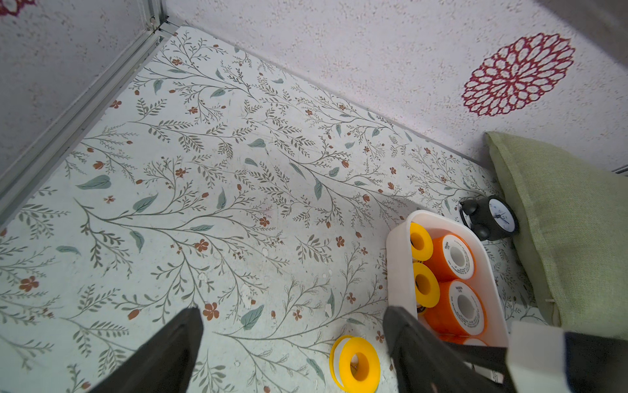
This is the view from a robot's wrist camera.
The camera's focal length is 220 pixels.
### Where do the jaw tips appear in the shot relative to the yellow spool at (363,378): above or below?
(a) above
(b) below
a

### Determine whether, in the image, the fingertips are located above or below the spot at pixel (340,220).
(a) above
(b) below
b

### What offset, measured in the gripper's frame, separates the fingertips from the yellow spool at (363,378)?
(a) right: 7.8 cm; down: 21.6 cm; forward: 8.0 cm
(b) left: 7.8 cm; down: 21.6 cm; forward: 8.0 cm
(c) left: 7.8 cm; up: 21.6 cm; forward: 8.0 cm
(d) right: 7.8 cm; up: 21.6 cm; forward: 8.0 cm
a

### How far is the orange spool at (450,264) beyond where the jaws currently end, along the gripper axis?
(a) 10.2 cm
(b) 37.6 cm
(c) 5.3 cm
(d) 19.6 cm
d

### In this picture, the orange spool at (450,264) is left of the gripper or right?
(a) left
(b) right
b

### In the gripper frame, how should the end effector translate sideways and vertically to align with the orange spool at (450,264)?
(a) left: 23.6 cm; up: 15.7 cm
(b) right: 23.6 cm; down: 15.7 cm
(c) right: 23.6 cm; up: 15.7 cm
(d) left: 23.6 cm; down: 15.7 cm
b

